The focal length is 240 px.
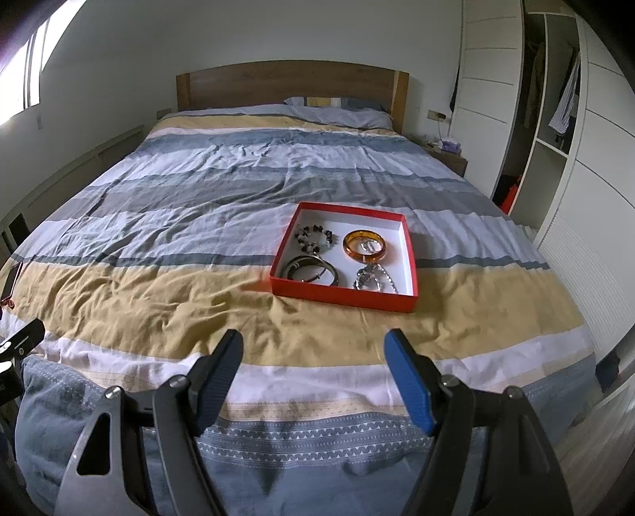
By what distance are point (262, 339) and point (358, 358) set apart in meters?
0.117

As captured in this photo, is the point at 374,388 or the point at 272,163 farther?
the point at 272,163

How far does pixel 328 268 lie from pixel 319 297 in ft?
0.220

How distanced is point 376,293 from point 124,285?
0.401m

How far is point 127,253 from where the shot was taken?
1.261 ft

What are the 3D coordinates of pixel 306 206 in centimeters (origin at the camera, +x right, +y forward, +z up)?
(-1.6, 46.9, 11.8)

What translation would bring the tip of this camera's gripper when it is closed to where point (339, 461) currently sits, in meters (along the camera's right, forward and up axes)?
(0.022, 0.037, -0.137)

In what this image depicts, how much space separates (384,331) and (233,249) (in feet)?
0.915

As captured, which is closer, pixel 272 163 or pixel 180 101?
pixel 272 163

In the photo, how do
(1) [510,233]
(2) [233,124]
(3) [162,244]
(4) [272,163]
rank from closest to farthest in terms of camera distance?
(3) [162,244]
(1) [510,233]
(4) [272,163]
(2) [233,124]

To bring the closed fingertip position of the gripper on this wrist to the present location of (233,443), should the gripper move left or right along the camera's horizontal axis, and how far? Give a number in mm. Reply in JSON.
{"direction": "left", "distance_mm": 78}

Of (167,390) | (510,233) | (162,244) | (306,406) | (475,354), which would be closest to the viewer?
(167,390)

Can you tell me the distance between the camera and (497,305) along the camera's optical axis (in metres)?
0.323

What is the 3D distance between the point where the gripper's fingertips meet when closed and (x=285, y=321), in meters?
0.184

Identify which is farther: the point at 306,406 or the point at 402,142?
the point at 402,142

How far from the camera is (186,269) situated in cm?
36.1

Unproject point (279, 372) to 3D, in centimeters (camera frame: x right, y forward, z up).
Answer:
(-3.8, 25.0, -11.6)

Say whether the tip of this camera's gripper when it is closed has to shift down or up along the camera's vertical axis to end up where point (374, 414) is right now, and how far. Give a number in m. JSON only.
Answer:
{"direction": "down", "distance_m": 0.104}

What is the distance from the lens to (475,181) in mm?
1466

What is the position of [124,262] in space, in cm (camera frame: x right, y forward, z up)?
(-36.7, 36.7, 0.8)

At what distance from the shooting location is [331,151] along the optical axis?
892 mm

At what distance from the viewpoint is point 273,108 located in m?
1.361

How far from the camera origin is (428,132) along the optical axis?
172.7 centimetres

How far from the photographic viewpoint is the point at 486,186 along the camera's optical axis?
1.342 m

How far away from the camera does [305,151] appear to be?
2.861 ft

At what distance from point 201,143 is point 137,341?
1.110 metres

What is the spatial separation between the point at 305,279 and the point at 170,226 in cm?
32.1
